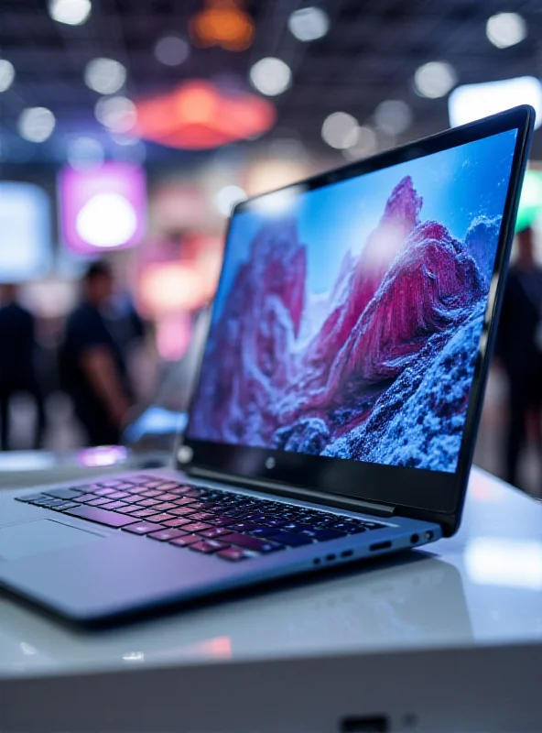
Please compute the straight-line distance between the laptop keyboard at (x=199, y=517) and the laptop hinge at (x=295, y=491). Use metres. 0.088
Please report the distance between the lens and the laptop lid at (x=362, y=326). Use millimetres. 729
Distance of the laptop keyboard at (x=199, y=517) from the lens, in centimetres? 66.2
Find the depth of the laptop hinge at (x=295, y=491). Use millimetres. 729
